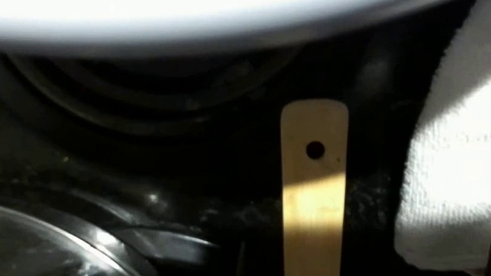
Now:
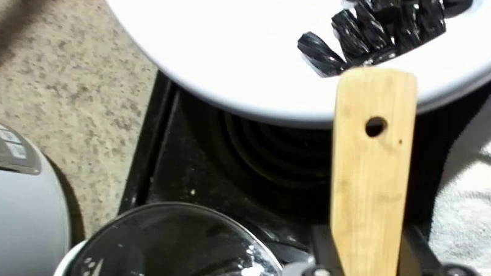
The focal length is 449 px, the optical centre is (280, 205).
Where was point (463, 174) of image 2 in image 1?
[478, 101]
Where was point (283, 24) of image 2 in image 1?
out of view
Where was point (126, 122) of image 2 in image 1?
out of view
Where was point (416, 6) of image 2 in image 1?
out of view
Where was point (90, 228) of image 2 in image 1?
out of view
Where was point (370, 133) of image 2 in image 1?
moved
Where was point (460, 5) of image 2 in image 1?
out of view
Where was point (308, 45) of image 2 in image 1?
out of view
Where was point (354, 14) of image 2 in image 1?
out of view
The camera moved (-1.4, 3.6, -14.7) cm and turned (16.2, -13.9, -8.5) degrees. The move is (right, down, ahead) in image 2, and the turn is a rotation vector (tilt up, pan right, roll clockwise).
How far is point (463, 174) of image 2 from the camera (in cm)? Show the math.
Same point in image 1: (478, 101)
Lens distortion: small
Corrected for the turn = (478, 101) rotated by (-16.2, 13.9, 8.5) degrees = (628, 267)
Parallax in x = 628 - 463 = 165 px
Pixels from centre = 628 - 280 = 348 px
Depth = (focal length * move right - pixels from centre * move ahead) / parallax = (449 * (-1.4) - 348 * (-14.7)) / 165 = (-628.6 - (-5115.6)) / 165 = 4487 / 165 = 27.2 cm
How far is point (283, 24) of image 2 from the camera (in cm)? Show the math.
Same point in image 1: out of view, so can't triangulate
Estimated depth ~ 33.4 cm
